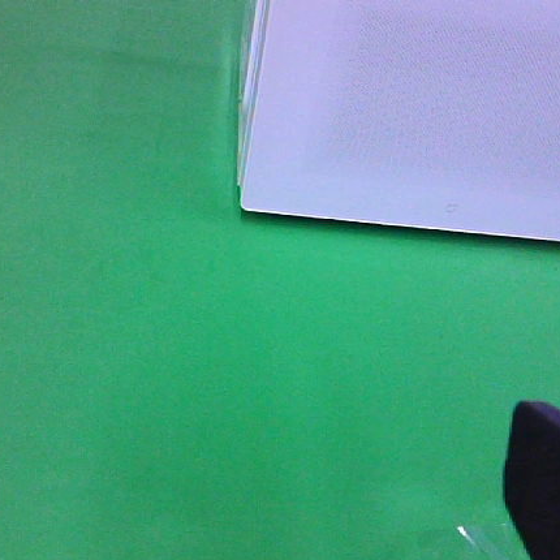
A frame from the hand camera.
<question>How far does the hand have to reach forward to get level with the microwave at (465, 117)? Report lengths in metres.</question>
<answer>0.371</answer>
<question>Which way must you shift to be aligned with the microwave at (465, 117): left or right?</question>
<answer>right</answer>
